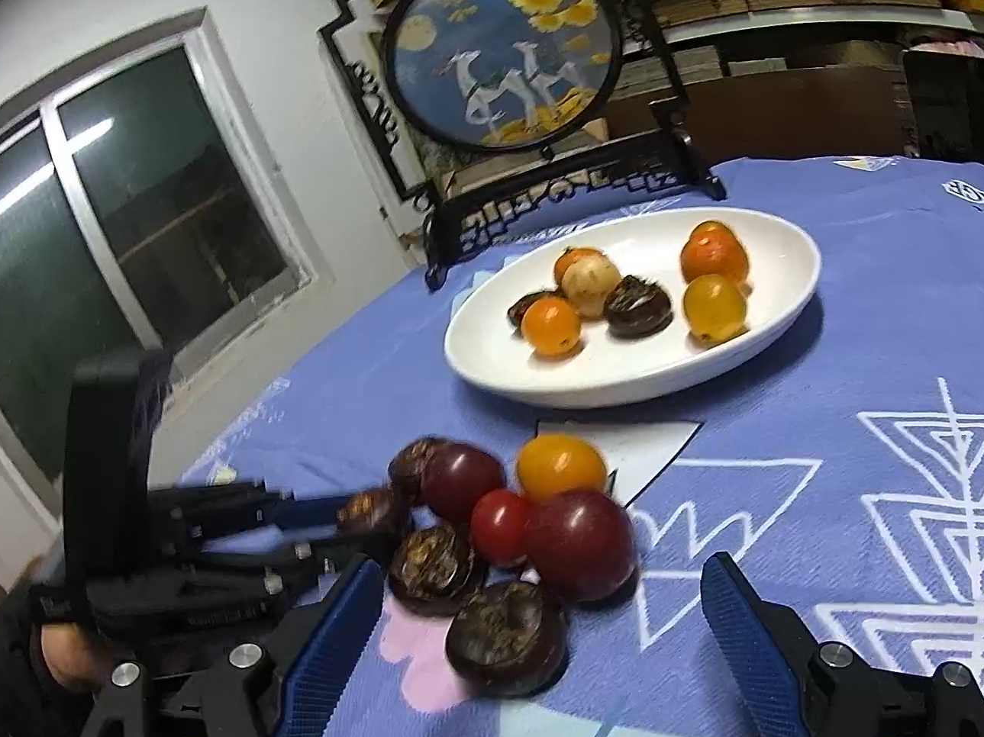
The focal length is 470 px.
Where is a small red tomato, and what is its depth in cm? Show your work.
Position in the image: (500, 515)
Opposite edges: (495, 565), (503, 489)
Apparent size = √((503 - 495)² + (565 - 489)²) = 76 px
Actual size ≈ 3.1 cm
Depth = focal length × actual size / apparent size = 470 × 3.1 / 76 = 19.2 cm
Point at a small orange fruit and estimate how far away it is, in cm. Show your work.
Position in the image: (550, 326)
Opposite edges: (533, 302), (572, 352)
Apparent size = √((572 - 533)² + (352 - 302)²) = 63 px
Actual size ≈ 3.9 cm
Depth = focal length × actual size / apparent size = 470 × 3.9 / 63 = 29.1 cm
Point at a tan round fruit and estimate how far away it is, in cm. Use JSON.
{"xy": [588, 281], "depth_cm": 29.4}
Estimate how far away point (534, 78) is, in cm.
46.7
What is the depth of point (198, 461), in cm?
42.2
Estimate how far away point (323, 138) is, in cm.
119.1
